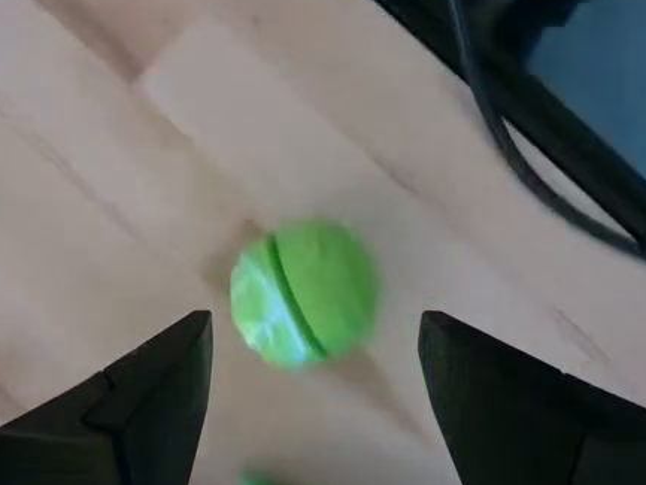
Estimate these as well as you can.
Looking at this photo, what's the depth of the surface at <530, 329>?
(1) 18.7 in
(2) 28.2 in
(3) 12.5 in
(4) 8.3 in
(4)
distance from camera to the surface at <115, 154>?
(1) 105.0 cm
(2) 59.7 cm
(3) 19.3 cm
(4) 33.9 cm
(3)
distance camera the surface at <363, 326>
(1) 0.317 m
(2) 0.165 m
(2)
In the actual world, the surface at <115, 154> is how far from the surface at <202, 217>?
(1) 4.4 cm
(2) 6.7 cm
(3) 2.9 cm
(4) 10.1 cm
(1)
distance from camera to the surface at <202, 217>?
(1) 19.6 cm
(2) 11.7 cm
(1)
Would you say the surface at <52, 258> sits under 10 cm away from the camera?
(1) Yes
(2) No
(2)
